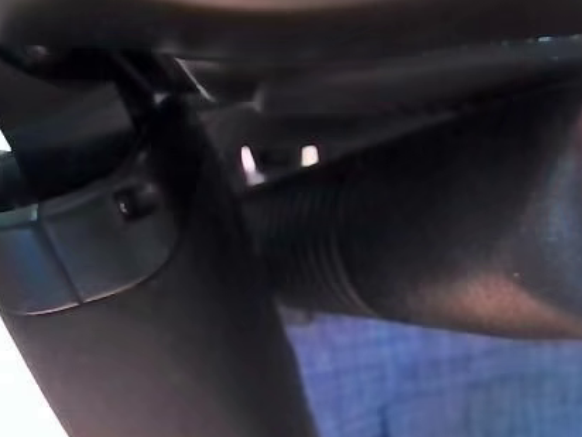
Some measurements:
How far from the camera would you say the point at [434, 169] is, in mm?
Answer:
About 80 millimetres.
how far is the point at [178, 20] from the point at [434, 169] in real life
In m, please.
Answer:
About 0.049 metres.
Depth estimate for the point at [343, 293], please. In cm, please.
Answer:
About 9.5 centimetres.
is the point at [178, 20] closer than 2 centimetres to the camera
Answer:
No.
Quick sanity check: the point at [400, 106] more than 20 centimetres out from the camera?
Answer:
No.
